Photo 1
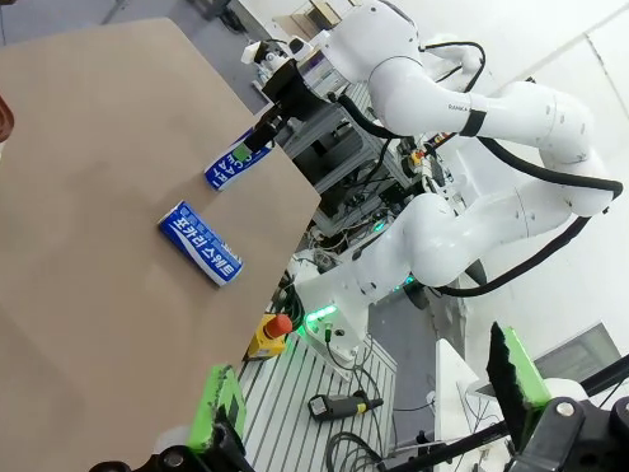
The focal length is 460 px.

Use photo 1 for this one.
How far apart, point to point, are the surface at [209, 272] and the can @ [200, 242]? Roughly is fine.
2 inches

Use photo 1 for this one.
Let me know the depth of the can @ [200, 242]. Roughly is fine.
25 inches

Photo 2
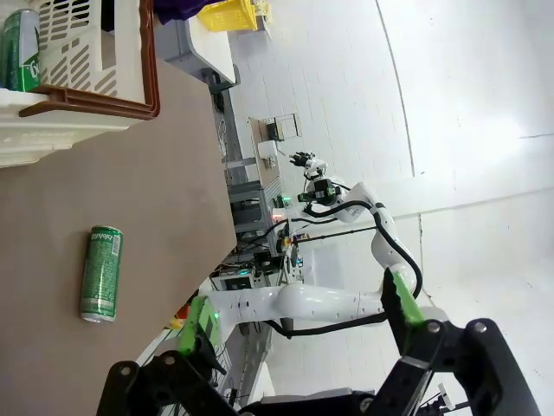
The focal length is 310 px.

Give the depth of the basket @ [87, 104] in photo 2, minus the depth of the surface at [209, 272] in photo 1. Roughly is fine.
-19 inches

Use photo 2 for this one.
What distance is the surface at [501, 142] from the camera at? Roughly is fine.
145 inches

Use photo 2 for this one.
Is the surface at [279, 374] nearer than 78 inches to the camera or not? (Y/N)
N

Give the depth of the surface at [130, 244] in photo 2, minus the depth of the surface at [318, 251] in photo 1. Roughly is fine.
-84 inches

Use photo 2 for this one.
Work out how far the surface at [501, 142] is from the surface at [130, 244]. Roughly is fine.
192 inches

